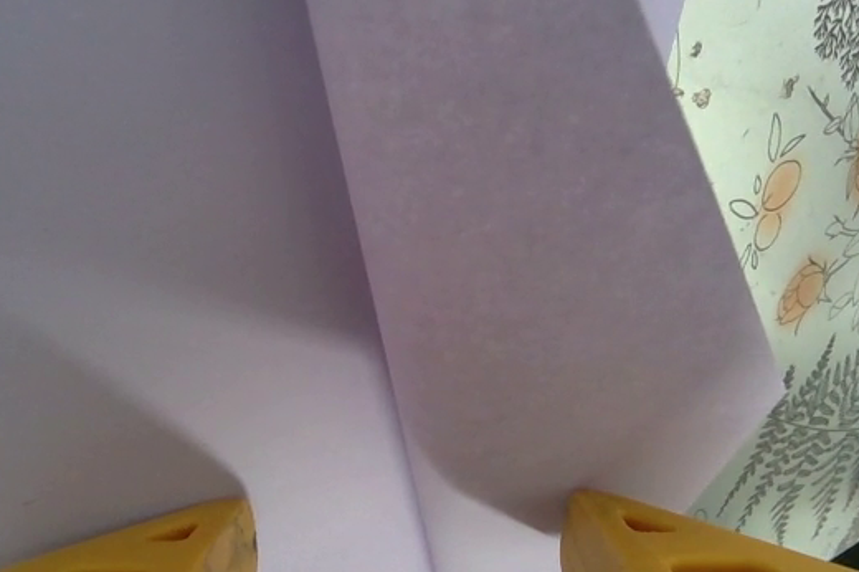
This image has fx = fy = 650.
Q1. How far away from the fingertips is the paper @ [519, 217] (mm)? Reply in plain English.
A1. The distance from the fingertips to the paper @ [519, 217] is 47 mm.

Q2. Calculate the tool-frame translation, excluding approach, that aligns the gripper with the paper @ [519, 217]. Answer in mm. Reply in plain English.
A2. To line the gripper up with the paper @ [519, 217] in its own frame, it should move 13 mm right and 45 mm up.

